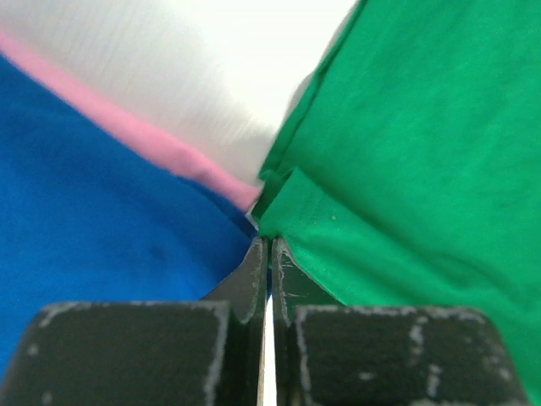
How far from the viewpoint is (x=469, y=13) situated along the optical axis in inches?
7.28

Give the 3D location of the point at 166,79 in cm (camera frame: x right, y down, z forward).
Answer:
(-5.6, -6.6, 17.7)

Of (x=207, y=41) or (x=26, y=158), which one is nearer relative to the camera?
(x=26, y=158)

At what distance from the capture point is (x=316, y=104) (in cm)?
18.8

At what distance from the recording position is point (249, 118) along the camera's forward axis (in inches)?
7.38

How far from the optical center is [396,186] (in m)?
0.200

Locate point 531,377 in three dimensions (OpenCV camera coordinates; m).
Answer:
(0.187, 0.125, 0.232)

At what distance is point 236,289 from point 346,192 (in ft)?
0.418

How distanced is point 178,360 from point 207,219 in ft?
0.410

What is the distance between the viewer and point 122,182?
13.7 centimetres

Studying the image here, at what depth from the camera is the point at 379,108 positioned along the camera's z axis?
0.191m

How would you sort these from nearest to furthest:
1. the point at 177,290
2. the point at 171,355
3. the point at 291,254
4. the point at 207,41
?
the point at 171,355
the point at 291,254
the point at 177,290
the point at 207,41

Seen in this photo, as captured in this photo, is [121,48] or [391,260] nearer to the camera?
[121,48]

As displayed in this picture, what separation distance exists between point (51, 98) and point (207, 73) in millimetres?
75

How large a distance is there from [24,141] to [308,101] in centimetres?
13.5

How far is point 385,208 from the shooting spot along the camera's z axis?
201 millimetres

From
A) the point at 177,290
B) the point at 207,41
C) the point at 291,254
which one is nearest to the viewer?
the point at 291,254

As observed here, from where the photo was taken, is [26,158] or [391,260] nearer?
[26,158]

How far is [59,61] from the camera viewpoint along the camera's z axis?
167mm

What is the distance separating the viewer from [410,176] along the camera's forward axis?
0.201m

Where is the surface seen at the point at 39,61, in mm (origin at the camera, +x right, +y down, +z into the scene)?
(-114, -69, 163)

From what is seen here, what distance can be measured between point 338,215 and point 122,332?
16.9 cm

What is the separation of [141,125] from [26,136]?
0.053 m
